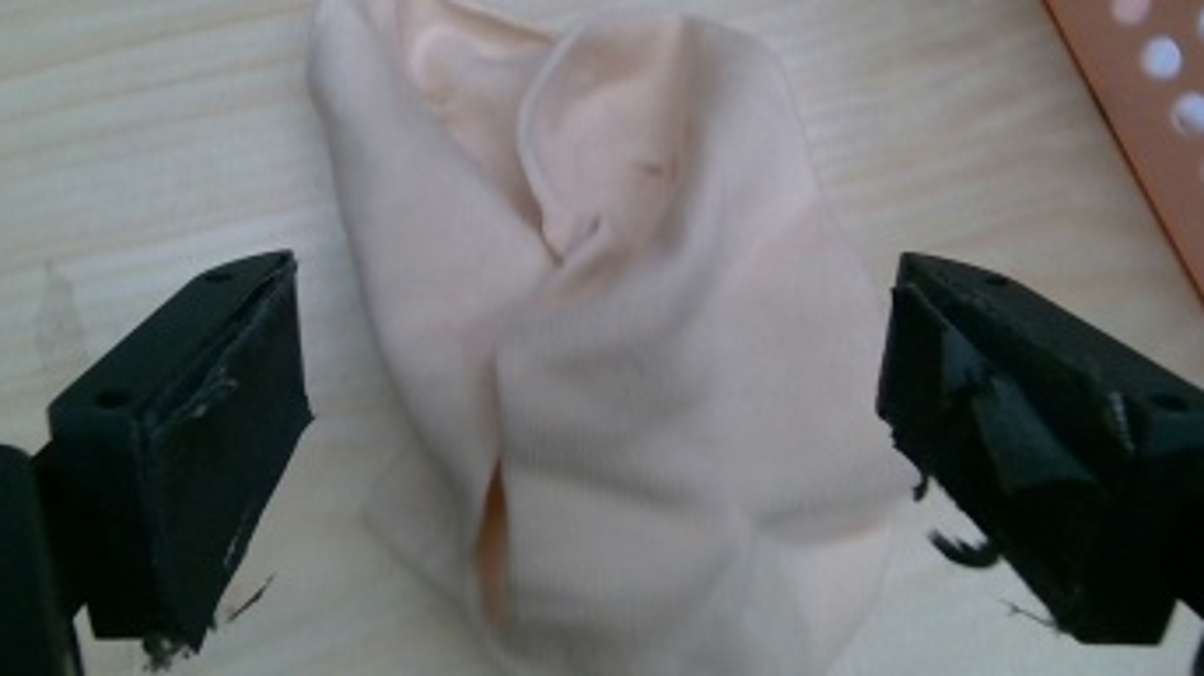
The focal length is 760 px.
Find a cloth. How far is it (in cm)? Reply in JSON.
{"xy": [645, 492], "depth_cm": 15.1}
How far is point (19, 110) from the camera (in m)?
0.18
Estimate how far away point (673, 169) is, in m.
0.18
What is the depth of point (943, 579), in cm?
16.6
